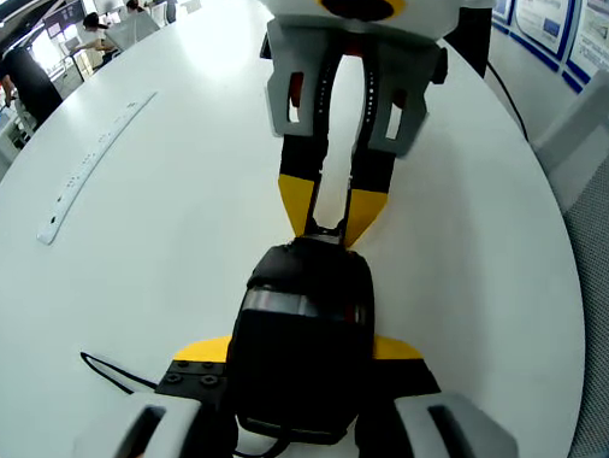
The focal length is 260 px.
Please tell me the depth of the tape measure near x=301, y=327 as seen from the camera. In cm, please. 6.7
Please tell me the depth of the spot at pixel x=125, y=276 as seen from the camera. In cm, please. 16.4
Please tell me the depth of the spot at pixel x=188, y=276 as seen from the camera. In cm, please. 16.3
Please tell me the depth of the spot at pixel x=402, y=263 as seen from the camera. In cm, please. 16.1
